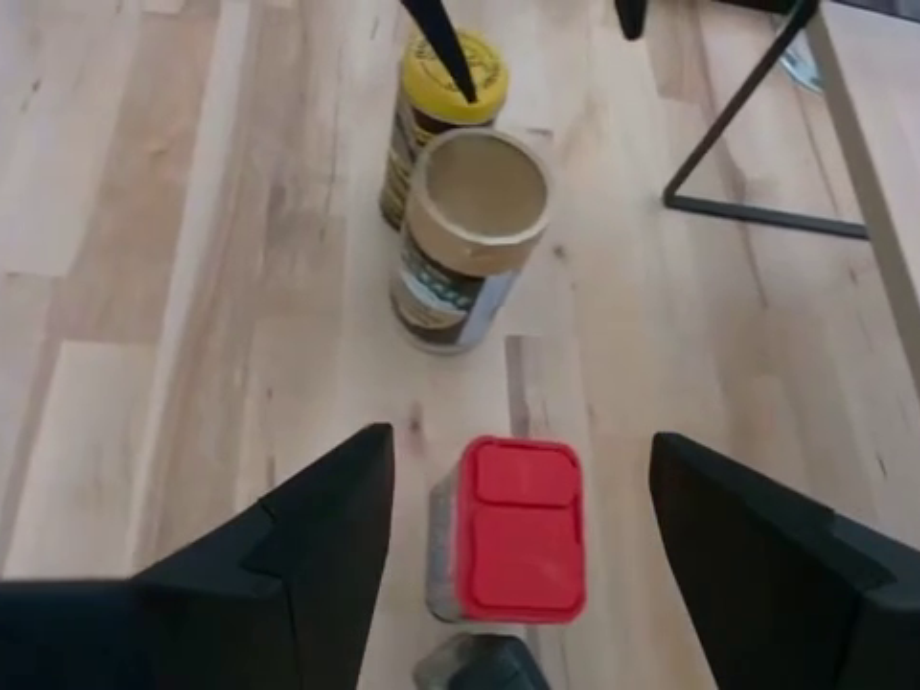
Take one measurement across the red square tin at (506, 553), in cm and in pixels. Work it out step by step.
True size ≈ 6.6 cm
Edges: (506, 437), (506, 623)
Size in the image = 623 - 437 = 186 px
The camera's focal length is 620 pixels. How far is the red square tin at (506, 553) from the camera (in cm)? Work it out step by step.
Distance from the camera = focal length × true size / size in the image = 620 × 6.6 / 186 = 22.0 cm
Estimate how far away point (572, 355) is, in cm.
35.5
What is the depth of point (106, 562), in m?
0.26
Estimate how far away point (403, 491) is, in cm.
30.4
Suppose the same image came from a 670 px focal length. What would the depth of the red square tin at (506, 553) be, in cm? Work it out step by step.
Distance from the camera = focal length × true size / size in the image = 670 × 6.6 / 186 = 23.8 cm
